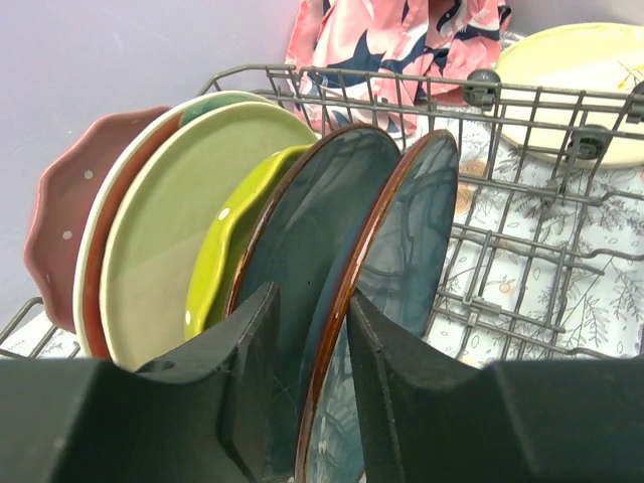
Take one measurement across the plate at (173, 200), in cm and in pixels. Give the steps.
Physical size ~ 15.7 cm
Edges: (107, 340), (260, 102)
Size in pixels = sqrt((260 - 107)**2 + (340 - 102)**2) = 283 px
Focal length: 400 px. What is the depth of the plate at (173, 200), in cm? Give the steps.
Distance from the camera = focal length * physical size / size in pixels = 400 * 15.7 / 283 = 22.2 cm
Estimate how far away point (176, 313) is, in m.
0.22
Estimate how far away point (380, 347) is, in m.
0.09
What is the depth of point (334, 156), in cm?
18.7
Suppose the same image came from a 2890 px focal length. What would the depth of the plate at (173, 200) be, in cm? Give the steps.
Distance from the camera = focal length * physical size / size in pixels = 2890 * 15.7 / 283 = 160.3 cm
